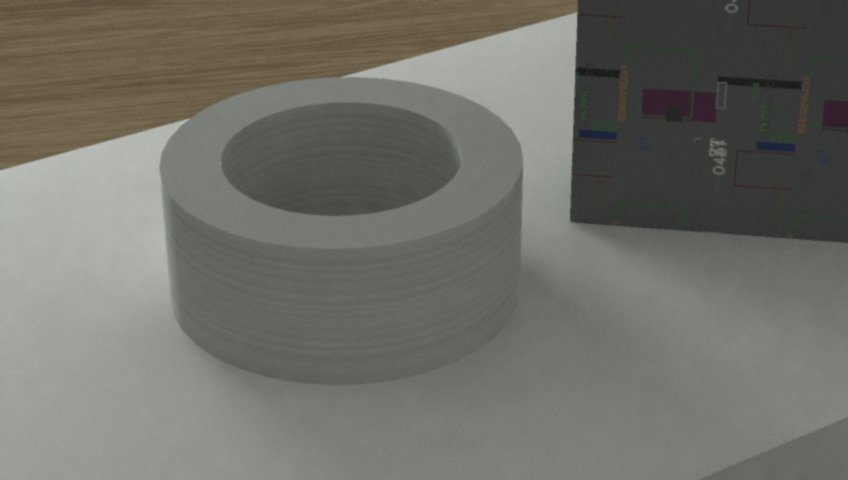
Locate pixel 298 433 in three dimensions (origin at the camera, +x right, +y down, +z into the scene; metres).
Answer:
(-0.037, 0.057, 0.583)

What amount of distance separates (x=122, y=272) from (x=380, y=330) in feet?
0.361

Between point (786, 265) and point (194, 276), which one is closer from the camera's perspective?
point (194, 276)

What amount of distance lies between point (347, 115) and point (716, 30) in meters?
0.124

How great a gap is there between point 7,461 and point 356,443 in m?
0.100

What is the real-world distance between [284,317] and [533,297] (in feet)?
0.305

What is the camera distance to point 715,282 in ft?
2.147

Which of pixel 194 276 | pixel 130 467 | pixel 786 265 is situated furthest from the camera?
pixel 786 265

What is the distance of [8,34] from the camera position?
3348 mm

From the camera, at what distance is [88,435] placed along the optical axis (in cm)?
58.3

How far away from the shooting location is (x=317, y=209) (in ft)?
2.235

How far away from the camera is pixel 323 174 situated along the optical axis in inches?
26.57

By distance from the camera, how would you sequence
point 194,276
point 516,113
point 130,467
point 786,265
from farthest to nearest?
point 516,113 → point 786,265 → point 194,276 → point 130,467

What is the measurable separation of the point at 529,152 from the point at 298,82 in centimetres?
10.2

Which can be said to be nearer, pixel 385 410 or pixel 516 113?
pixel 385 410

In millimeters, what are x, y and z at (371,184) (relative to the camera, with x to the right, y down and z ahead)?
(-18, -19, 677)

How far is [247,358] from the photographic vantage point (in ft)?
1.997

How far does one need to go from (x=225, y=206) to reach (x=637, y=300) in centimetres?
13.9

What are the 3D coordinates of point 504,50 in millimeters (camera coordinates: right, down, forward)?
(33, -77, 809)

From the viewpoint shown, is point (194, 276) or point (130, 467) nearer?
point (130, 467)

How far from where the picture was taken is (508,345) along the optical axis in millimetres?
623

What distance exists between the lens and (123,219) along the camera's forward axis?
692 millimetres

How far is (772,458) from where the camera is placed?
22.75 inches
